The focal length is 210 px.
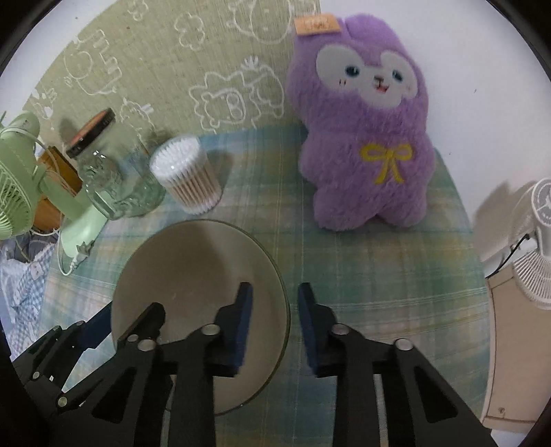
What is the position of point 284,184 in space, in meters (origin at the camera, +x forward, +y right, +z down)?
(0.231, 0.012, -0.058)

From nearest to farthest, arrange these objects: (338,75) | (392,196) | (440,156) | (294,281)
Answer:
(338,75)
(392,196)
(294,281)
(440,156)

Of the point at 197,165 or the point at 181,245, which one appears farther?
the point at 197,165

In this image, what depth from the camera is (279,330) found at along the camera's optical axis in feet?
0.324

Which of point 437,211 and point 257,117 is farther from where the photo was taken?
point 257,117

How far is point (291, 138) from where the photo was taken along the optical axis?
26.0cm

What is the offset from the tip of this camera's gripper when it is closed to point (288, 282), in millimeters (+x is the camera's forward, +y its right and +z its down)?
(51, 11, 4)

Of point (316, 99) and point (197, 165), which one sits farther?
point (197, 165)

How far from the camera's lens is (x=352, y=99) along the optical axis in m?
0.123

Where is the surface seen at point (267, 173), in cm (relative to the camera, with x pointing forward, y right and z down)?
(24.2, -0.8, -7.3)

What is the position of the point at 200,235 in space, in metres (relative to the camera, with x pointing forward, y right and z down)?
(0.140, -0.051, -0.001)

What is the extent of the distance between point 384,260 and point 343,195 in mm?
72

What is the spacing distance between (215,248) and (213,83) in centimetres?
21.6

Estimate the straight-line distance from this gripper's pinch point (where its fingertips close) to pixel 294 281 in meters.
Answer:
0.053

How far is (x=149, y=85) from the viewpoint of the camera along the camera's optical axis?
19.8cm

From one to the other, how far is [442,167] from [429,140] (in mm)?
118

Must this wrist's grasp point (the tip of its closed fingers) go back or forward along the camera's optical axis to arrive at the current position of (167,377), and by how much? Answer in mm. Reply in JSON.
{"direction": "back", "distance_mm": 65}

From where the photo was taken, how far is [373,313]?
155mm

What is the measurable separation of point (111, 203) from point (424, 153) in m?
0.330

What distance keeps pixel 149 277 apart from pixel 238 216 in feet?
0.369

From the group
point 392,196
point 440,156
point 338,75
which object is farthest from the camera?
point 440,156

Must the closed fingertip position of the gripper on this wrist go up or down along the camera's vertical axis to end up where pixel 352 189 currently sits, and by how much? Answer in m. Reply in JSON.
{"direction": "up", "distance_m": 0.072}

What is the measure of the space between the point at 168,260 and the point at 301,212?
132 mm

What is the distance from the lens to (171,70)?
7.27 inches

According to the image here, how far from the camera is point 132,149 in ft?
0.617

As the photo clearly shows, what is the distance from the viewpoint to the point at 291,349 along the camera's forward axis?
153 mm

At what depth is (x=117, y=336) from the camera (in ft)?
0.349
